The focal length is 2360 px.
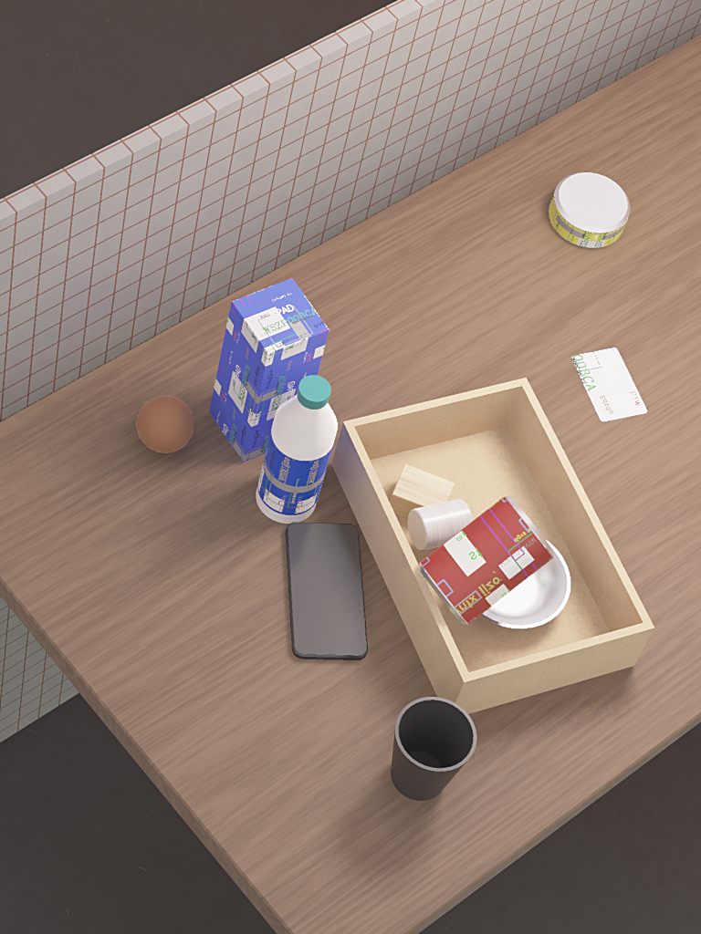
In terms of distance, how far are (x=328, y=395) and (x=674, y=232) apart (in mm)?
607

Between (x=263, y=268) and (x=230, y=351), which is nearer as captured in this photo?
(x=230, y=351)

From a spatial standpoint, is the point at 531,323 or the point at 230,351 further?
the point at 531,323

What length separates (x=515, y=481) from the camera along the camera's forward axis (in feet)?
7.807

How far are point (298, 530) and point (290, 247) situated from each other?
1.454ft

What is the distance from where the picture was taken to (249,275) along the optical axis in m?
2.601

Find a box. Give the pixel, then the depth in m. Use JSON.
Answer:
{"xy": [264, 362], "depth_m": 2.205}

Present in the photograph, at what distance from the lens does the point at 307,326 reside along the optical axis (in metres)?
2.215

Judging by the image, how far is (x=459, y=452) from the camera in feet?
7.833

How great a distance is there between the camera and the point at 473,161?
8.573 feet

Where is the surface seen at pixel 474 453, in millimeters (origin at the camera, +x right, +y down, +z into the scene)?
(125, -13, 2390)

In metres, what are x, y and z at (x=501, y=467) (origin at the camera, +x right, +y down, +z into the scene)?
(0.153, 0.000, 2.386)

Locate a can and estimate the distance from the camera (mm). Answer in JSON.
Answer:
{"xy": [486, 560], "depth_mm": 2174}

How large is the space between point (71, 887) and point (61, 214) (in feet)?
3.656

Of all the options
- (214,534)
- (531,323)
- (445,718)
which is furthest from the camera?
(531,323)

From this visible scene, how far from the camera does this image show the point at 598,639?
2.206m

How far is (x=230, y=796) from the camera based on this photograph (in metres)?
2.138

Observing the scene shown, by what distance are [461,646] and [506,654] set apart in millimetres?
44

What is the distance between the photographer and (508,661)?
2.177 meters
